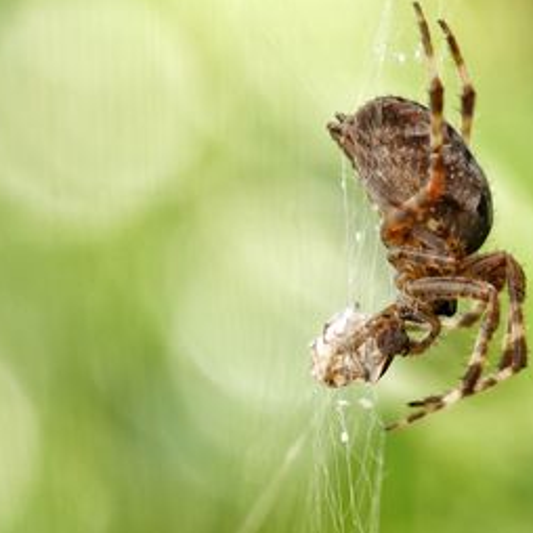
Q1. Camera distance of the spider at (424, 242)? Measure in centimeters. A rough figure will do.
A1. 13 centimeters

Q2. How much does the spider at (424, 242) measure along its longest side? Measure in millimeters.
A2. 28 millimeters

